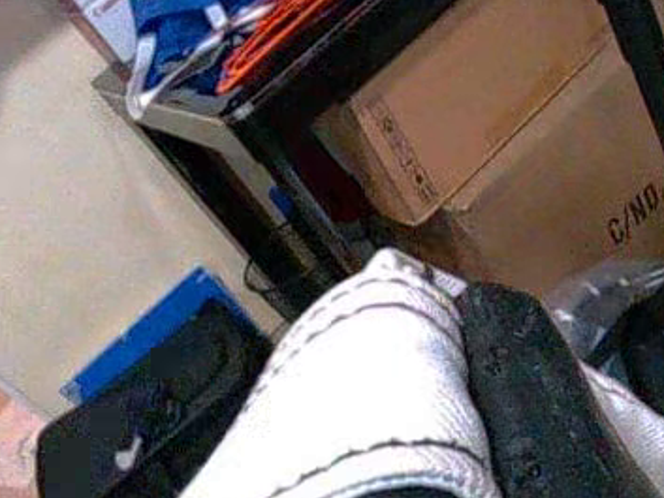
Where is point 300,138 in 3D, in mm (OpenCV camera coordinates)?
(-36, -127, 893)

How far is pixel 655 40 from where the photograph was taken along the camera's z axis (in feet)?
1.62

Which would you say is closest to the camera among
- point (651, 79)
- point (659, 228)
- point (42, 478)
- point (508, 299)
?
point (508, 299)

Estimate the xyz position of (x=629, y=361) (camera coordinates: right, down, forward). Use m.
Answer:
(0.393, 0.150, 0.975)

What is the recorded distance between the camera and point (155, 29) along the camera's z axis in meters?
1.11

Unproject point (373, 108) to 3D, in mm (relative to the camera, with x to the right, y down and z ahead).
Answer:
(51, -169, 926)

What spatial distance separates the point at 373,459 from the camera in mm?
62

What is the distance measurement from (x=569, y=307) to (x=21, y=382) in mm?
1085

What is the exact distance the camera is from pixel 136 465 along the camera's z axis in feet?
4.26

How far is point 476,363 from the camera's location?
79mm

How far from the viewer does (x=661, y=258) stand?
1138mm

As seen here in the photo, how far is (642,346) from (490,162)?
31.7cm

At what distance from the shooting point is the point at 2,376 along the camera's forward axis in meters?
1.53

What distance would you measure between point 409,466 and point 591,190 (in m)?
1.05

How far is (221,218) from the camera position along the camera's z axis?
1541 mm

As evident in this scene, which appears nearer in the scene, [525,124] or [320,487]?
[320,487]

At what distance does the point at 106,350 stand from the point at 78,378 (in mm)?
78

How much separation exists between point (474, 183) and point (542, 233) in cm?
12.8

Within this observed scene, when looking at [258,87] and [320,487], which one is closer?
[320,487]

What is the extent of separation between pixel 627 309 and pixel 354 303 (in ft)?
3.37

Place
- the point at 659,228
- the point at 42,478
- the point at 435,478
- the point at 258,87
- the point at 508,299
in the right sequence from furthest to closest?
the point at 42,478, the point at 659,228, the point at 258,87, the point at 508,299, the point at 435,478

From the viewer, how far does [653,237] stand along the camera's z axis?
1120 mm
